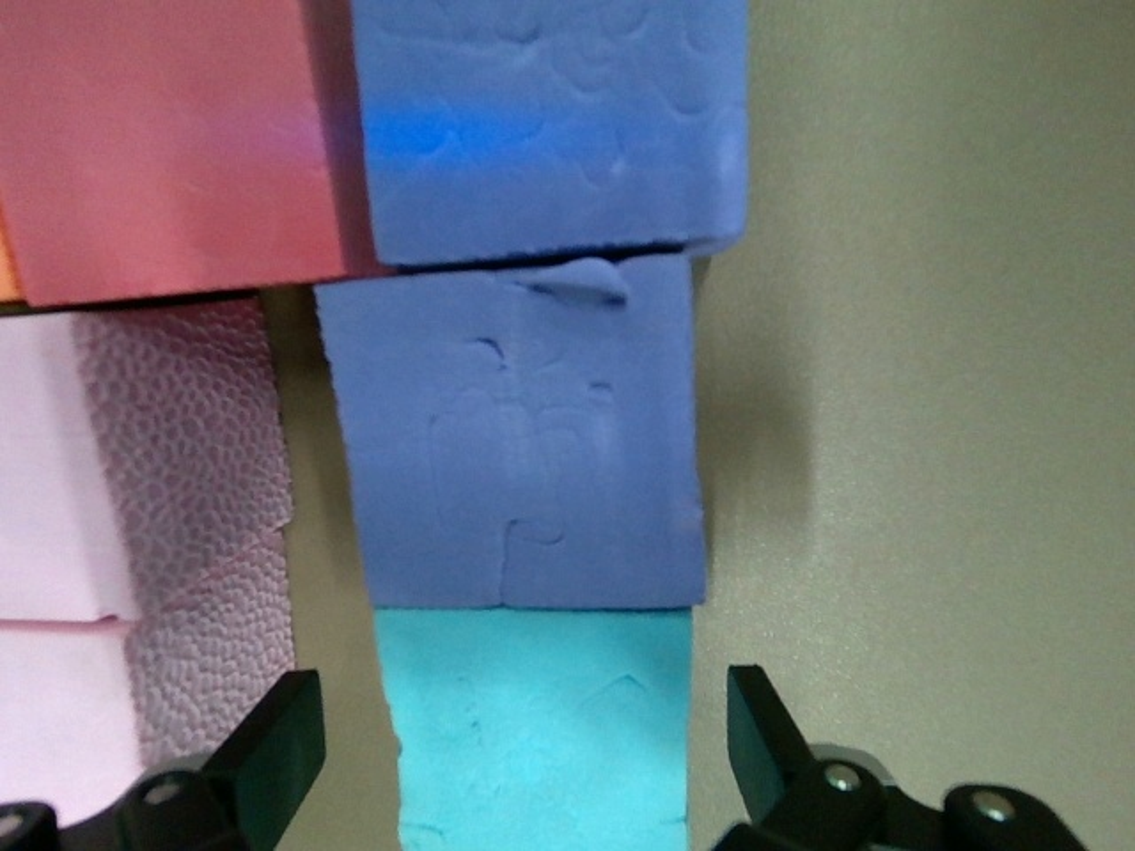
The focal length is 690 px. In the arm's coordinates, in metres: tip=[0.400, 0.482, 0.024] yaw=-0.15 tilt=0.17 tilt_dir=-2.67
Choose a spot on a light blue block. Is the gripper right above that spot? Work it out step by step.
Light blue block: pixel (541, 729)
Going straight down, the gripper lands at: (526, 678)
Offset right in the picture ≈ 0.010 m
Offset up in the picture ≈ 0.012 m, after correcting for the viewing angle (in raw pixels, the point is below the landing spot)
Picture right, in the arm's axes = (cos(yaw), sin(yaw)) = (cos(-0.15), sin(-0.15)) = (0.989, -0.149)
Picture up, in the arm's axes = (-sin(yaw), cos(yaw)) = (0.149, 0.989)
Move = offset right * picture right + offset up * picture up = 0.010 * (0.989, -0.149) + 0.012 * (0.149, 0.989) = (0.012, 0.010) m
Goal = tip + move = (0.400, 0.482) + (0.012, 0.010) = (0.412, 0.492) m
Length of the move = sqrt(0.012^2 + 0.010^2) = 0.016 m
Lined up (within 0.02 m)? 0.016 < 0.02, so yes
